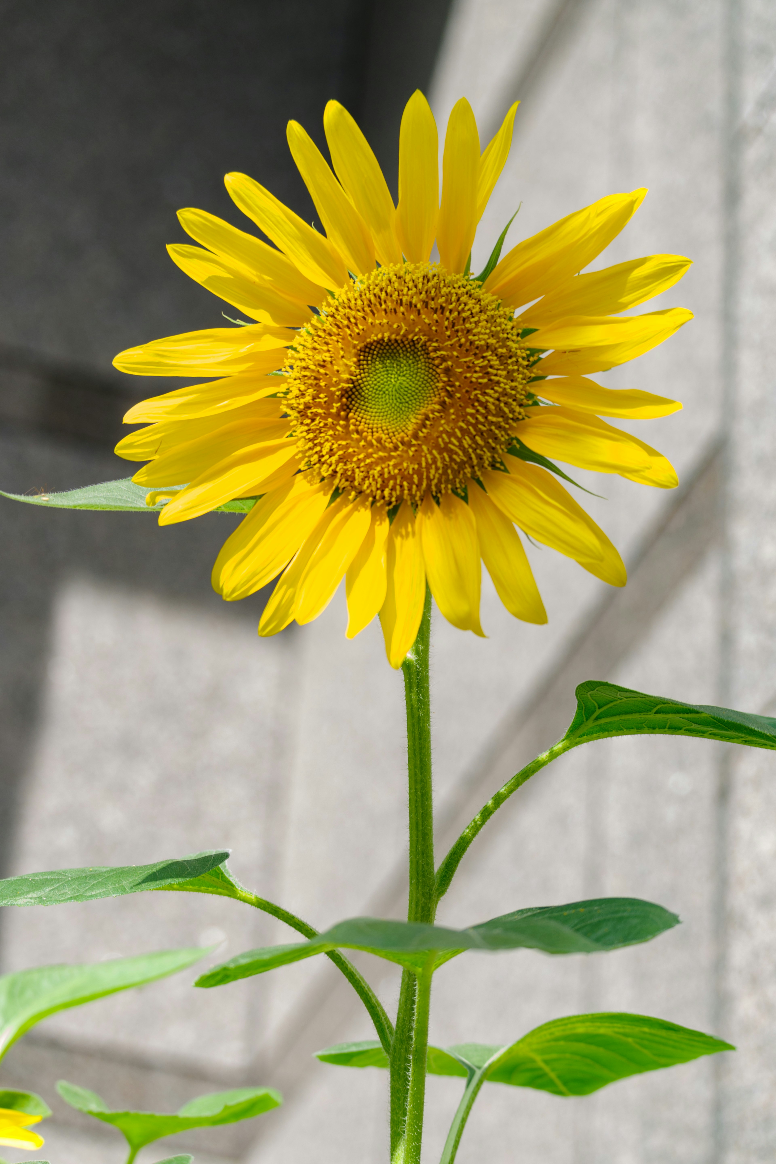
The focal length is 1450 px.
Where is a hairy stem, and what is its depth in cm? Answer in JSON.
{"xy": [419, 872], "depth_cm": 36.3}
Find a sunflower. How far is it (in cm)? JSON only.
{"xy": [398, 385], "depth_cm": 39.7}
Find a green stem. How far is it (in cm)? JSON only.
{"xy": [337, 962], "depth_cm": 38.1}
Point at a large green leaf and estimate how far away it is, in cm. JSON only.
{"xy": [485, 936], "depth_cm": 30.2}
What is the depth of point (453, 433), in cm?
38.3
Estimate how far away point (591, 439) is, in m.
0.37
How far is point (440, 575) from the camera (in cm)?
36.4
